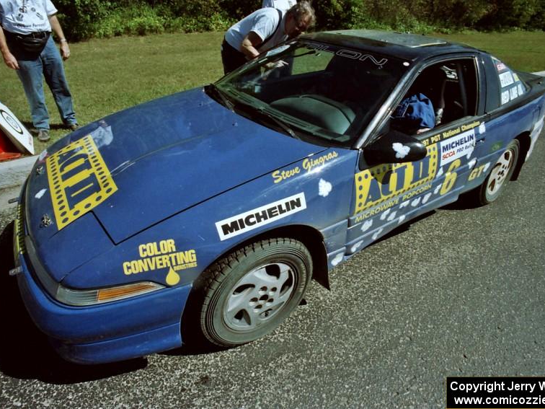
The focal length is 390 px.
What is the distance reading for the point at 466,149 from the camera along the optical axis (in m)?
2.82

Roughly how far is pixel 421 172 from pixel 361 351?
3.90ft

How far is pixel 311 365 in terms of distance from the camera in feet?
6.85

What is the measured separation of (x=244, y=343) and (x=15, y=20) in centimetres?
376

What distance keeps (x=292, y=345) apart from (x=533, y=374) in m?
1.31

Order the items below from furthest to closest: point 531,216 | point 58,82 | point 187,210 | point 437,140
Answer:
1. point 58,82
2. point 531,216
3. point 437,140
4. point 187,210

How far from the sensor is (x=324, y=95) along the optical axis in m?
2.61

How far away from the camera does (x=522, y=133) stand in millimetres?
3402

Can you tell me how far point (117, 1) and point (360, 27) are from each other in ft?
25.0

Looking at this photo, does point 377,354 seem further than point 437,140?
No

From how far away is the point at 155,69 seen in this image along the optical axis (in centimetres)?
747

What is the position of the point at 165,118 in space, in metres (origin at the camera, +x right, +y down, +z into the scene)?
(-0.69, -0.55, 2.52)

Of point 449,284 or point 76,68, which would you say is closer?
point 449,284

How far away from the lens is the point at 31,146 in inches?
155

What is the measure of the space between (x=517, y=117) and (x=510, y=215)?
0.89 meters

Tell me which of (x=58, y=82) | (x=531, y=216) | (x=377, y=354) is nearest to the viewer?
(x=377, y=354)

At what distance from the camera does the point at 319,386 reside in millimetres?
1981

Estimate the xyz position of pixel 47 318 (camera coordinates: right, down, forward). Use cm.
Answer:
(-93, 47, 163)

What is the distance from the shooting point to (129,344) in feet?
5.78

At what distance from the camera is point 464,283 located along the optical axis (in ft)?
8.94

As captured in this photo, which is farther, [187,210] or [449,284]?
[449,284]

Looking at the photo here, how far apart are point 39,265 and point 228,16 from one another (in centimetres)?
1261

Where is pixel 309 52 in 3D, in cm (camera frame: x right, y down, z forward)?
(28, -115, 298)
